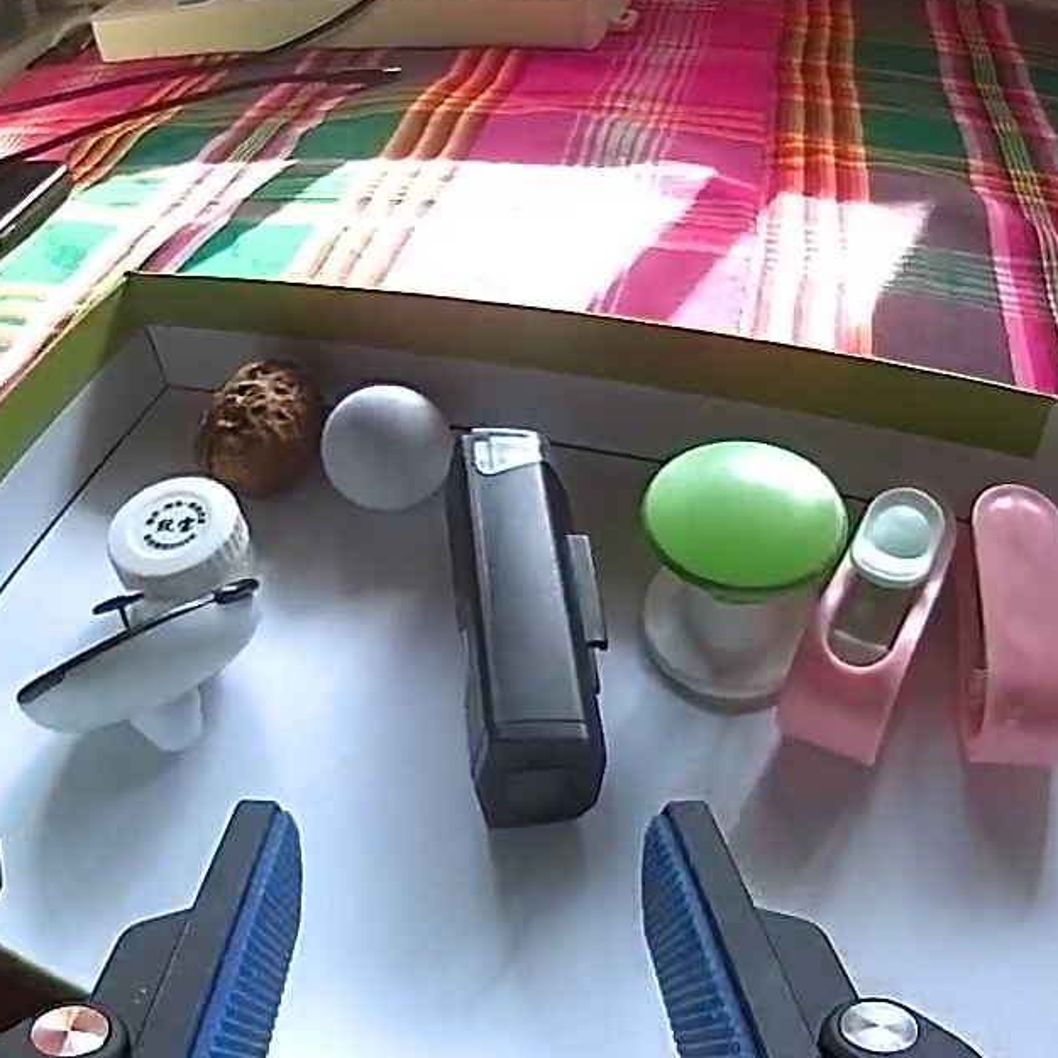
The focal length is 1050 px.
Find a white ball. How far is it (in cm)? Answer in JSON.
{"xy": [386, 446], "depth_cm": 20.2}
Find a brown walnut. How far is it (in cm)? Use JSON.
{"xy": [259, 425], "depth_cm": 20.7}
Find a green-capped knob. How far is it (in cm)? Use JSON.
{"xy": [745, 505], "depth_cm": 16.3}
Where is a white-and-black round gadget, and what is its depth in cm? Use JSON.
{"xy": [141, 679], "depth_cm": 16.1}
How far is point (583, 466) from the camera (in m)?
0.22
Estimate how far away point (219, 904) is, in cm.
9.9
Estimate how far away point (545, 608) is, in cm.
16.1
